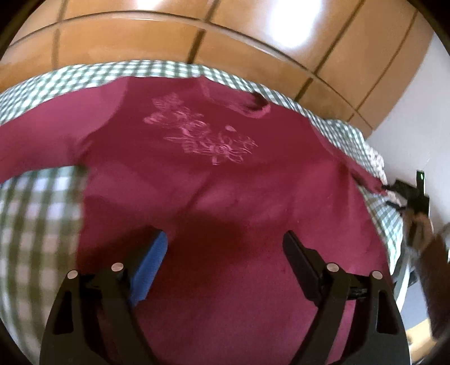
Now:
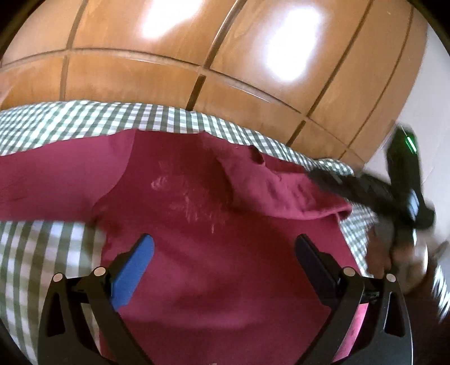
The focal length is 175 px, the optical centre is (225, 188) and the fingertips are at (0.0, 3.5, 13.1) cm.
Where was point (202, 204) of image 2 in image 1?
[202, 136]
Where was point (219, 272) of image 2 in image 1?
[219, 206]
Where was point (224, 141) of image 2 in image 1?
[226, 87]
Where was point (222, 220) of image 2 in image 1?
[225, 152]
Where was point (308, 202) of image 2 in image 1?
[318, 149]
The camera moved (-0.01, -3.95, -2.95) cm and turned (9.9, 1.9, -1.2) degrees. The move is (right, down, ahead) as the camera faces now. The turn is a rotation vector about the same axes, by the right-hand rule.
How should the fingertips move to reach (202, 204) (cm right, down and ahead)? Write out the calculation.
In image 1: (202, 136)
Lens distortion: small
Without the rotation = (202, 136) rotated by (-9.9, -1.9, 1.2) degrees = (198, 167)
Parallax in y = 167 − 204 = -37 px
Pixels from centre = 167 − 188 = -21 px
Depth = (focal length × move down − pixels from centre × move ahead) / parallax = (175 × (-3.95) − (-21) × (-2.95)) / (-37) = (-691.25 − 61.95) / (-37) = -753.2 / (-37) = 20.4 cm
Right of the camera = (x − centre x) × depth / focal length = (202 − 225) × 20.4 / 175 = -2.7 cm
Down from the camera = (y − centre y) × depth / focal length = (204 − 188) × 20.4 / 175 = 1.9 cm
From the fingertips = (right, down, depth) − fingertips = (-2.7, 1.9, 20.4) − (0.0, 3.5, 13.1) = (-2.7, -1.6, 7.3) cm
If I closed now, would that point be between the fingertips? no
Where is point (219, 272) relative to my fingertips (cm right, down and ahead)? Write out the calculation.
In image 1: (219, 206)
Lens distortion: too large to triangulate
Depth ≈ 15.4 cm
Right of the camera ≈ -0.6 cm
Down from the camera ≈ 8.1 cm
From the fingertips = (right, down, depth) − fingertips = (-0.6, 8.1, 15.4) − (0.0, 3.5, 13.1) = (-0.6, 4.6, 2.3) cm
If I closed now, would that point be between the fingertips? no
